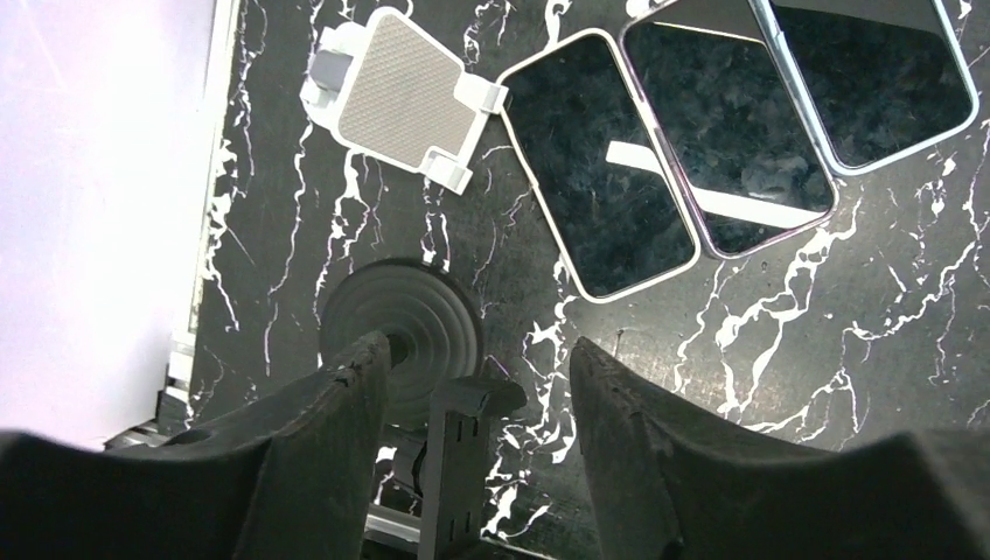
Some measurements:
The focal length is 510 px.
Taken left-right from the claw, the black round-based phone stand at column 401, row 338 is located 2.1in left.
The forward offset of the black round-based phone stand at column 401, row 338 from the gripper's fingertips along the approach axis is 4.1in.
